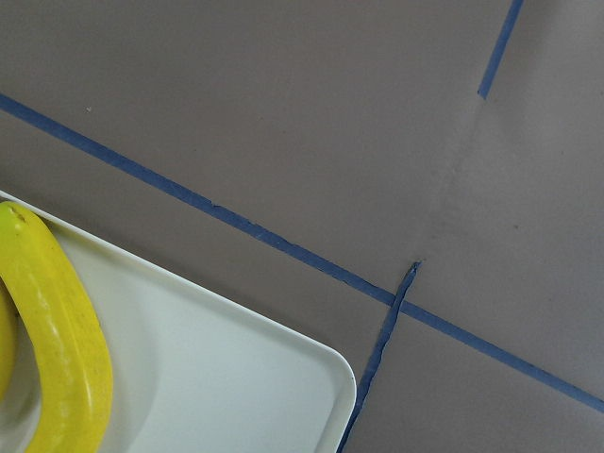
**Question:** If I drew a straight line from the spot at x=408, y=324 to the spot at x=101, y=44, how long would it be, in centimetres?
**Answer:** 31.9 centimetres.

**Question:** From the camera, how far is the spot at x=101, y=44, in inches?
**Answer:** 12.7 inches.

